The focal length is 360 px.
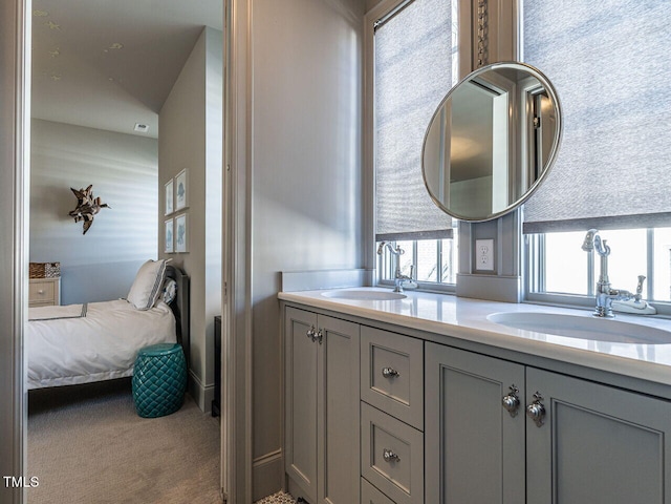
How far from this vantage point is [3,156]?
121 cm

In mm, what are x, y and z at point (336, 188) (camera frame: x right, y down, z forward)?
(3, -342, 1942)

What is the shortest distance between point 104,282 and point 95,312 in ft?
7.72

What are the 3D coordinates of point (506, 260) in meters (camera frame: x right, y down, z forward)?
(0.67, 0.03, 1.40)

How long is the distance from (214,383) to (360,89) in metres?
2.17

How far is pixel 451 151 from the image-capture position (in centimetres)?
164

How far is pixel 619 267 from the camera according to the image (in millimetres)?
1183

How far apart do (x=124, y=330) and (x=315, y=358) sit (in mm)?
1894

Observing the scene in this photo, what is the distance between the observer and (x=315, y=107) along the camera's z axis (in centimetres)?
186

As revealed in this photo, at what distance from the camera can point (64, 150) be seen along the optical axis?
15.2ft

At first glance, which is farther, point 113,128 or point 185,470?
point 113,128

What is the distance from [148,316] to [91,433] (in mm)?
841

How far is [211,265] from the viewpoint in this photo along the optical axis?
8.49 feet

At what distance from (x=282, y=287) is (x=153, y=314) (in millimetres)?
1662

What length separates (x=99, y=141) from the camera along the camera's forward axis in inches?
190

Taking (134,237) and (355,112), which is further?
(134,237)

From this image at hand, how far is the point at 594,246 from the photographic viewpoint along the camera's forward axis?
1067 millimetres

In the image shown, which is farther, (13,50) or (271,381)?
(271,381)

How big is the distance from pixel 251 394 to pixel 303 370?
0.93ft

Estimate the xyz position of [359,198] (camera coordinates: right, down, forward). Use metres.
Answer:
(0.13, -0.30, 2.05)

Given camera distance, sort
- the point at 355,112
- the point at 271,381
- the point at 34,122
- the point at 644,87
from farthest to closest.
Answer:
the point at 34,122
the point at 355,112
the point at 271,381
the point at 644,87

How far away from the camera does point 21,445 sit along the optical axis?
1.25 metres

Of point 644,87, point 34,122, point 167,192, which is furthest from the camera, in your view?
point 34,122
